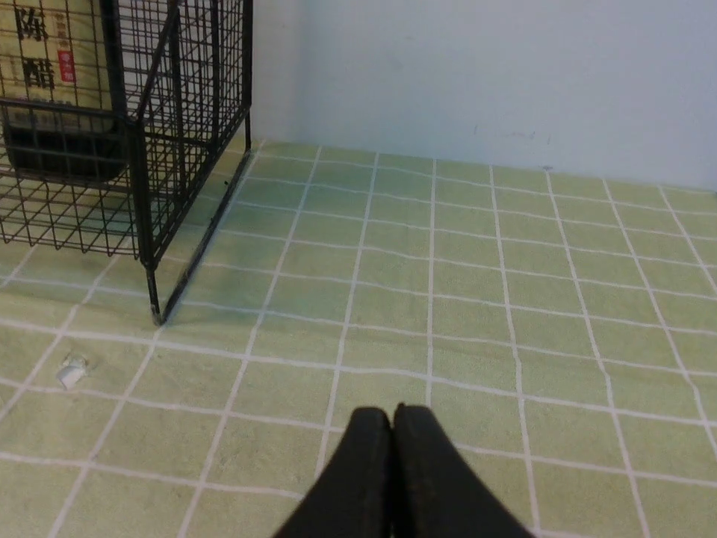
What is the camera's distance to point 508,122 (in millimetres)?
557

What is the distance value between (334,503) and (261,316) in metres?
0.31

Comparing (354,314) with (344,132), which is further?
(344,132)

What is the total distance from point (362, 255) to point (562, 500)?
0.21 m

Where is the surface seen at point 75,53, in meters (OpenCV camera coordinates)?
(-0.159, -0.121, 0.389)

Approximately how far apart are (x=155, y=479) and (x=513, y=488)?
15.7 centimetres

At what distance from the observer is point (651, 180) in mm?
574

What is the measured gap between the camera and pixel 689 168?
564mm

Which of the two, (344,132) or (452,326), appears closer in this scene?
(452,326)

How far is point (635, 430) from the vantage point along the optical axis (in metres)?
0.34

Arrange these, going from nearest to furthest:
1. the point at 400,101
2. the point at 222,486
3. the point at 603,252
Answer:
the point at 222,486 < the point at 603,252 < the point at 400,101

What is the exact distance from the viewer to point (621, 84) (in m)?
0.53

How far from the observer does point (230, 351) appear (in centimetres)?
35.9

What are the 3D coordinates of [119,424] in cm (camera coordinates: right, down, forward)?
(-10.9, 7.1, 31.1)

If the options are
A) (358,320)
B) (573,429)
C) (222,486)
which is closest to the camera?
(222,486)

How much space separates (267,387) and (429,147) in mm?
306

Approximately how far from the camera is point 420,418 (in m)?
0.11

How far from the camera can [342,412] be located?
0.33m

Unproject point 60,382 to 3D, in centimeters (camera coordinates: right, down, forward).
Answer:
(-14.2, 5.4, 32.8)

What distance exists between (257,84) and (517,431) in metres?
0.36

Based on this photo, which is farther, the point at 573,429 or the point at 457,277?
the point at 457,277

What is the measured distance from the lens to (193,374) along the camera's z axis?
342 millimetres

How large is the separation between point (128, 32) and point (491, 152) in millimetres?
300
